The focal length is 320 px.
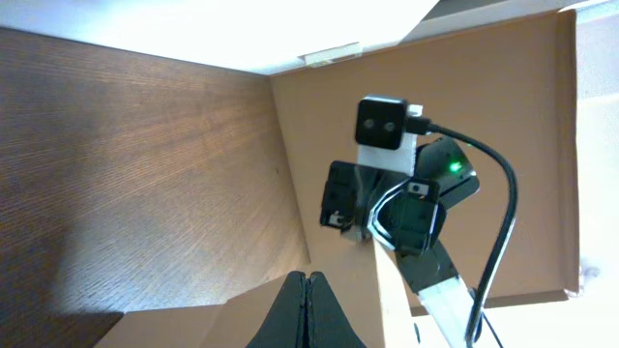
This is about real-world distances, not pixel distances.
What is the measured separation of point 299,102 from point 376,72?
0.765ft

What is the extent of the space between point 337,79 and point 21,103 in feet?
2.472

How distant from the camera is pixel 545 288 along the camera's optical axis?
95.6 cm

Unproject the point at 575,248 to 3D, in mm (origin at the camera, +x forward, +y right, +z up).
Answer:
(913, 782, -218)

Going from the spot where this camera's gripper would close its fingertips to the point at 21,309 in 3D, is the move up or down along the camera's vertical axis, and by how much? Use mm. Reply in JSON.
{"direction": "down", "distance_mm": 55}

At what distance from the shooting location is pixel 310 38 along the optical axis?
0.510 m

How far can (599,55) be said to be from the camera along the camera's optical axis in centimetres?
78.4

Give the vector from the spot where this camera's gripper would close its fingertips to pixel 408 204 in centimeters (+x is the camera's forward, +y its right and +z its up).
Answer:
(17.8, 8.7, 0.8)

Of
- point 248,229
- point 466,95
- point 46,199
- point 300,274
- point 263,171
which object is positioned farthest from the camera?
point 466,95

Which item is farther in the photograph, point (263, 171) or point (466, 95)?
point (466, 95)

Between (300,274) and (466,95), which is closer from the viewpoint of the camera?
(300,274)

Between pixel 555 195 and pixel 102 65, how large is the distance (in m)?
1.086

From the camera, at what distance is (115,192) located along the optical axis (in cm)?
29.5

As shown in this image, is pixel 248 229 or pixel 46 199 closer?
pixel 46 199

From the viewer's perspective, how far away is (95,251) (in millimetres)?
263

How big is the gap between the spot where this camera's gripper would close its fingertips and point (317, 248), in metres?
0.949

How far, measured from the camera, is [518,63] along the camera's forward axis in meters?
0.815

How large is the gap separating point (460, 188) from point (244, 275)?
0.367m

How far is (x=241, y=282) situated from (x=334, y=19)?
421 mm

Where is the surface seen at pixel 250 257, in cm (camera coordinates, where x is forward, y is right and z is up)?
(56.2, -10.7, -14.8)

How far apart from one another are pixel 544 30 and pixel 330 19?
0.698 m

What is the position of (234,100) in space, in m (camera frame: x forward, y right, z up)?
(0.619, -0.149, 0.148)

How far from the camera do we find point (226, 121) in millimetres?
566

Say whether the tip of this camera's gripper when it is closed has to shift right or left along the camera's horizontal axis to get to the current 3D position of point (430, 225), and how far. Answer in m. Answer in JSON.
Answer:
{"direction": "right", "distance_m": 0.105}

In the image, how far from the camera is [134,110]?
0.339m

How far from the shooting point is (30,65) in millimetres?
238

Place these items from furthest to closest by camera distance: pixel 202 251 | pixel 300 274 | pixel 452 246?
pixel 452 246
pixel 202 251
pixel 300 274
